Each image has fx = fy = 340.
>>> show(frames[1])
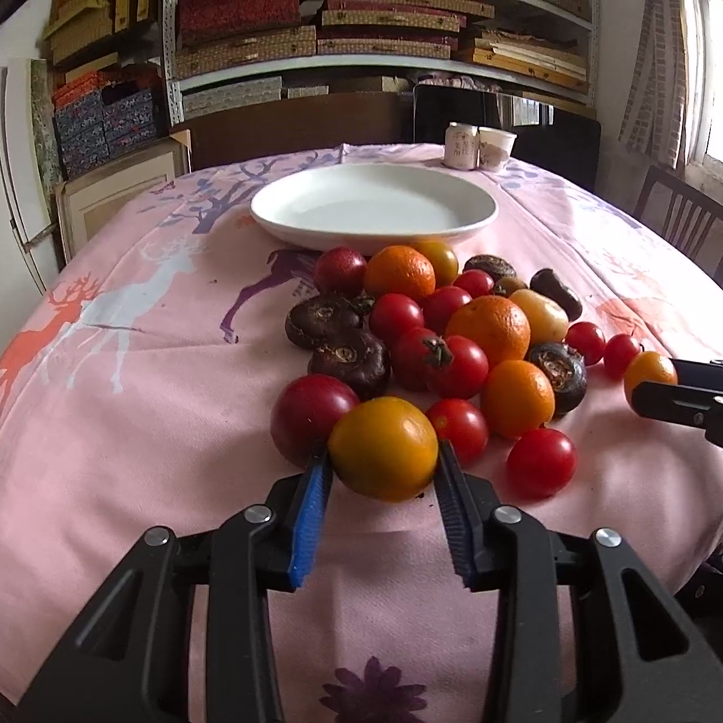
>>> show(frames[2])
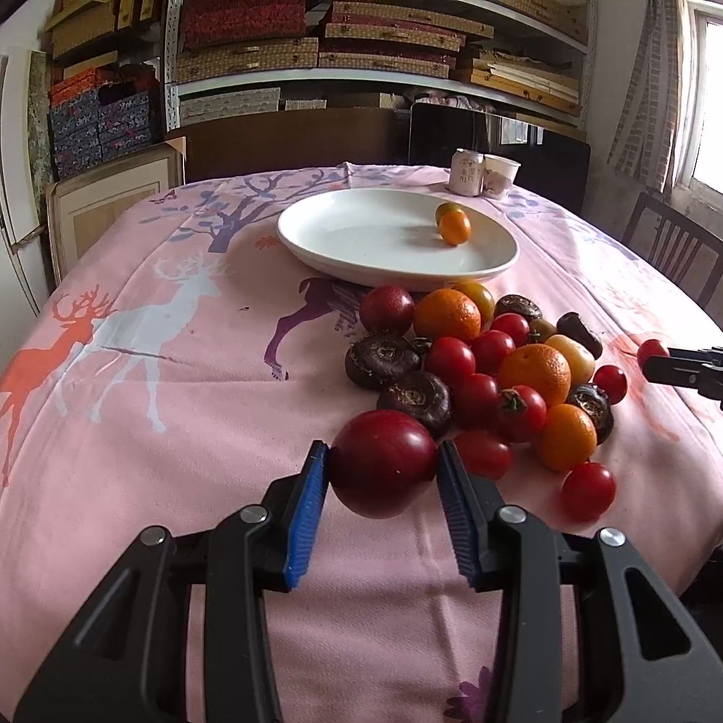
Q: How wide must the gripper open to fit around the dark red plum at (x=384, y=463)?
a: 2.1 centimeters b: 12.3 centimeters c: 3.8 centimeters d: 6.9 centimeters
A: c
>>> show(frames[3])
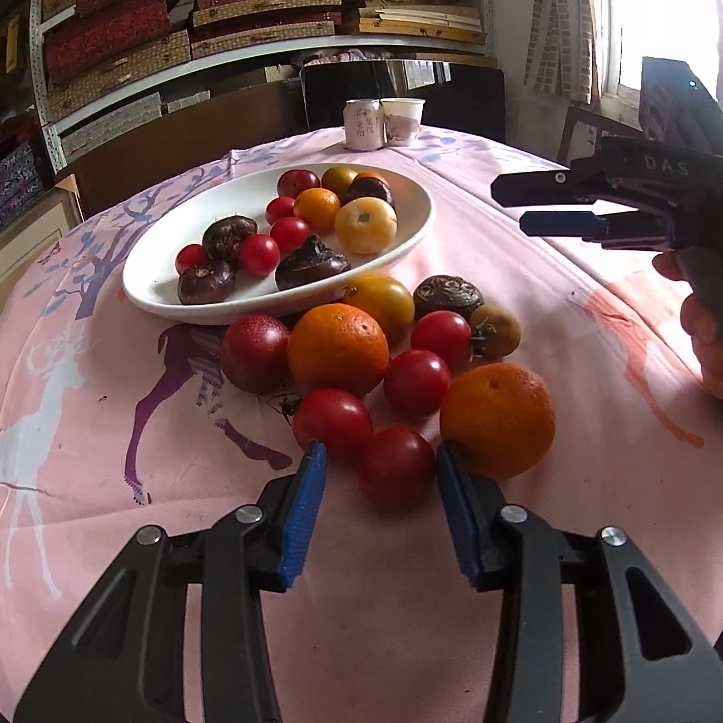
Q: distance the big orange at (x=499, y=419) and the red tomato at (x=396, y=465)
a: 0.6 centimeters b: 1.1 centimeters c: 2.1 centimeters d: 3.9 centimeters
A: d
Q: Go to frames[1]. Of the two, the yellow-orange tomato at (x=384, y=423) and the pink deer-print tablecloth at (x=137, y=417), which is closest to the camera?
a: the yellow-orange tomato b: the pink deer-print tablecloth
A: a
